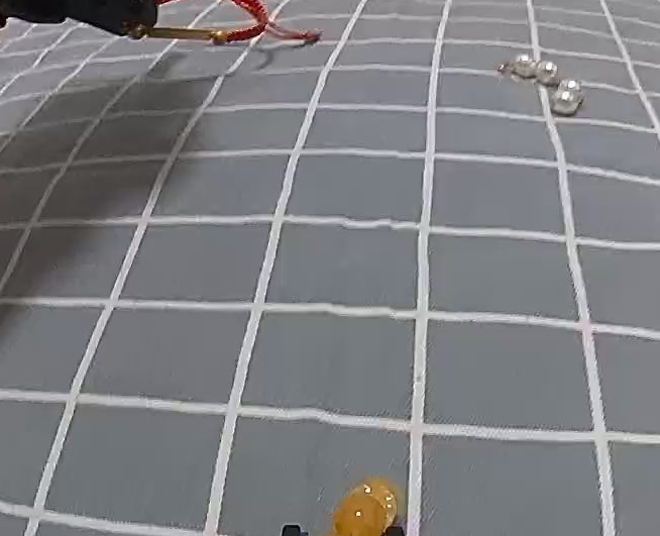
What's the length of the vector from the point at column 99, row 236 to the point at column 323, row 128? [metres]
around 0.10 m
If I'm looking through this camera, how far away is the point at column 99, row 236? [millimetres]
around 216 mm
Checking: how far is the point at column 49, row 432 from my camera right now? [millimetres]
around 161 mm
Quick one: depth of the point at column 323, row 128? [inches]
around 10 in
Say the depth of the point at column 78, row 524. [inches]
around 6 in
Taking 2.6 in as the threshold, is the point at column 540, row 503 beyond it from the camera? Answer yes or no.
yes
